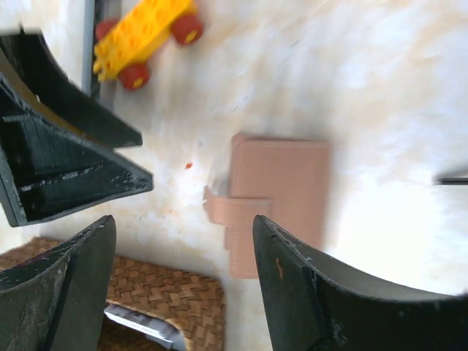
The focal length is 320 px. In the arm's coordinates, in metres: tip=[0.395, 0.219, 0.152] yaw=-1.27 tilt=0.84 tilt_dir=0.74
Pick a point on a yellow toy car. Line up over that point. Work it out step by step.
Yellow toy car: pixel (131, 36)
Spot straight below the gripper: (239, 192)
Error right in the picture ~ -0.100 m
Error up in the picture ~ 0.123 m
Picture right, in the arm's axes = (cos(yaw), sin(yaw)) = (cos(-1.27), sin(-1.27)) = (0.296, -0.955)
Picture up, in the arm's axes = (-sin(yaw), cos(yaw)) = (0.955, 0.296)
Move = error right * picture right + error up * picture up = -0.100 * (0.296, -0.955) + 0.123 * (0.955, 0.296) = (0.088, 0.132) m
New position = tip + move = (0.395, 0.219) + (0.088, 0.132) = (0.483, 0.351) m
Distance to move = sqrt(0.088**2 + 0.132**2) = 0.159 m
Lined up before moving (within 0.02 m)? 0.159 >= 0.02, so no
